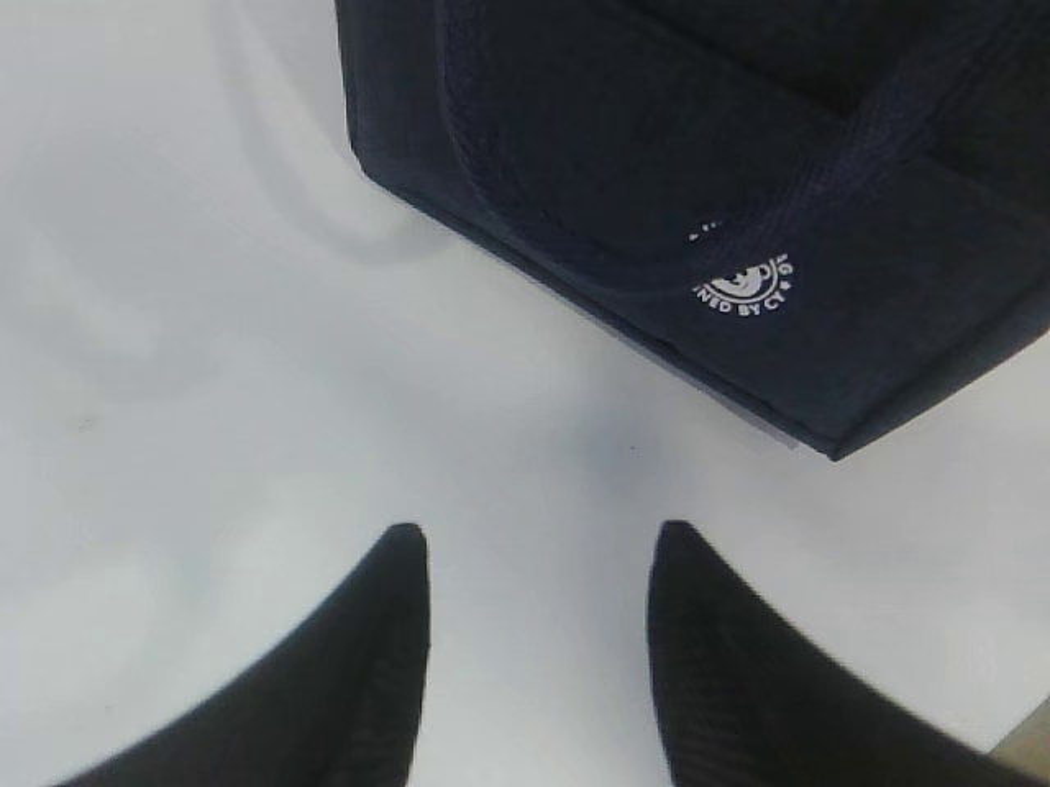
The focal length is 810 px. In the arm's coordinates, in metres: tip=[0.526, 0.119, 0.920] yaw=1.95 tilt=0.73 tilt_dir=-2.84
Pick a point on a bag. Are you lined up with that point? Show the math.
Bag: pixel (657, 148)
Where the gripper would land, going straight down: (499, 643)
Error right in the picture ≈ 0.037 m
Error up in the picture ≈ 0.127 m
Picture right, in the arm's axes = (cos(yaw), sin(yaw)) = (cos(1.95), sin(1.95)) = (-0.370, 0.929)
Picture up, in the arm's axes = (-sin(yaw), cos(yaw)) = (-0.929, -0.370)
Move = error right × picture right + error up × picture up = 0.037 × (-0.370, 0.929) + 0.127 × (-0.929, -0.370) = (-0.132, -0.013) m
Goal = tip + move = (0.526, 0.119) + (-0.132, -0.013) = (0.394, 0.106) m
Distance to move = √((-0.132)² + (-0.013)²) = 0.133 m
Lined up (within 0.02 m)? 0.133 ≥ 0.02, so no
